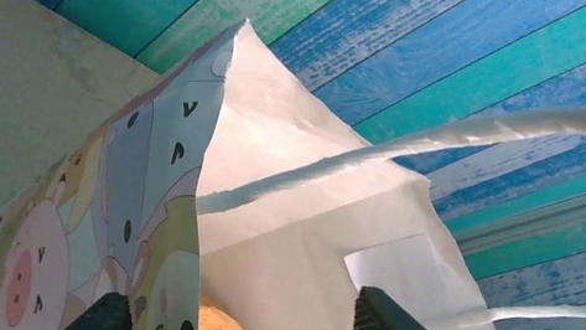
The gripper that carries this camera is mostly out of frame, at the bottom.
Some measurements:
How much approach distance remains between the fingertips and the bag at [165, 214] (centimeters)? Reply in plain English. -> The approach depth from the fingertips to the bag at [165, 214] is about 2 centimetres.
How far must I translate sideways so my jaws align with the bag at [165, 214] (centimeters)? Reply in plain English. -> The TCP must translate sideways to align with the bag at [165, 214], by 2 centimetres left.
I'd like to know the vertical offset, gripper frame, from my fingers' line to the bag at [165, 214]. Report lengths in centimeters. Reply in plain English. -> Aligning the fingers with the bag at [165, 214], as seen in the wrist camera, takes a vertical move of 1 centimetre up.
